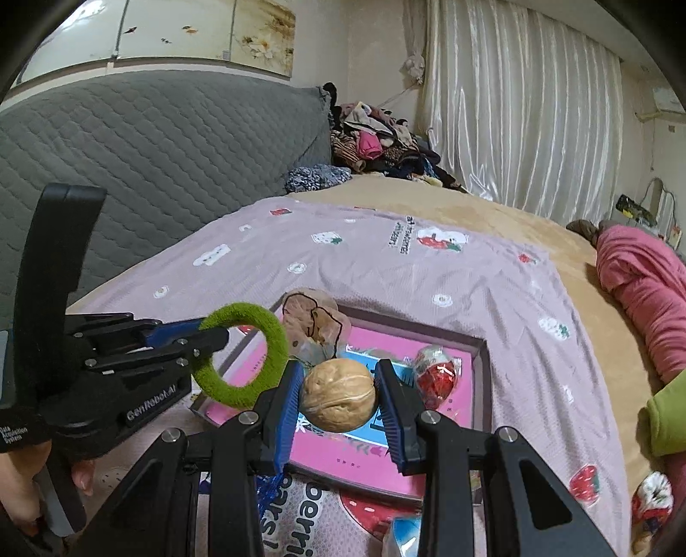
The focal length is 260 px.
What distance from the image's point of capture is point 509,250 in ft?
2.026

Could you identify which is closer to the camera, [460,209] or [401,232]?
[401,232]

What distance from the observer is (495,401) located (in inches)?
10.47

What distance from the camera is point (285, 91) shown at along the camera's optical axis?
103.4 cm

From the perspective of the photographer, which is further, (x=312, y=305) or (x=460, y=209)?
(x=460, y=209)

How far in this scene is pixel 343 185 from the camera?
3.859 feet

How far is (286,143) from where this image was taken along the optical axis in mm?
1059

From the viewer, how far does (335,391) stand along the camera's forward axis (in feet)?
0.315

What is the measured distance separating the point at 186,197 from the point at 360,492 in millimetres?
833

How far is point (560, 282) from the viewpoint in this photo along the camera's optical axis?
1.609 ft

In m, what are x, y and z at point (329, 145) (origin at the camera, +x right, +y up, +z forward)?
(-0.070, 0.961, 1.444)

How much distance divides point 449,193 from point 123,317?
1397mm

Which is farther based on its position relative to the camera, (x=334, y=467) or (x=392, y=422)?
(x=334, y=467)

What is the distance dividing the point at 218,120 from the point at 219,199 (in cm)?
30.1

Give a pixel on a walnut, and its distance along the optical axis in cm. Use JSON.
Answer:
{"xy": [339, 394], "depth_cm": 9.5}

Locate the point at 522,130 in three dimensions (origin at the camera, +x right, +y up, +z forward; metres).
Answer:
(1.605, 1.490, 1.538)

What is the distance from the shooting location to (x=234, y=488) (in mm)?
46

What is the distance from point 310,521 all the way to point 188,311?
0.357 m
